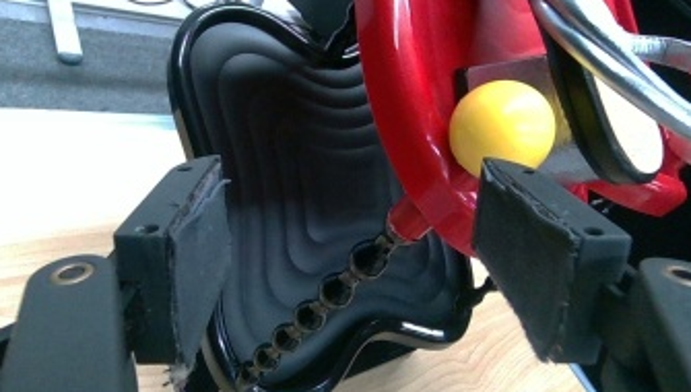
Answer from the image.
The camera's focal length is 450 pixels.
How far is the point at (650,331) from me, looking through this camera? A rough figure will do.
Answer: Somewhere near 6cm.
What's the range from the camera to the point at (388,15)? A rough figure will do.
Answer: About 16cm.
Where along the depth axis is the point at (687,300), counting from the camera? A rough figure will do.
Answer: I'd say 6cm.
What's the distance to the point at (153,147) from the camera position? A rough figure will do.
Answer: Its depth is about 50cm.
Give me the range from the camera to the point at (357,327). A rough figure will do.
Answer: I'd say 36cm.
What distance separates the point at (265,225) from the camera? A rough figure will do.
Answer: Around 34cm.
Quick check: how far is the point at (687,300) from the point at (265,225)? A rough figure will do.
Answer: My estimate is 29cm.
